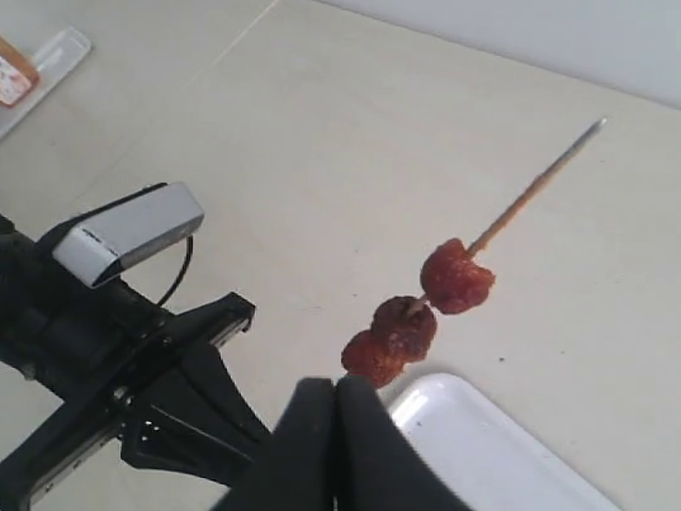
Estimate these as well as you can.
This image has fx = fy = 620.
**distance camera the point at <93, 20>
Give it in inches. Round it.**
Close to 47 in.

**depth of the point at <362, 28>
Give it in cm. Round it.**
About 74 cm from the camera.

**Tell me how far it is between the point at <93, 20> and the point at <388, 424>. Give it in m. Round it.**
My estimate is 1.30 m.

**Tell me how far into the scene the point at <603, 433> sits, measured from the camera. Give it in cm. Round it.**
It's roughly 38 cm from the lens.

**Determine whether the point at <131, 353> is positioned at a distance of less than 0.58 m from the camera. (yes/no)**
yes

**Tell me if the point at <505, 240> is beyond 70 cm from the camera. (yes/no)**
no

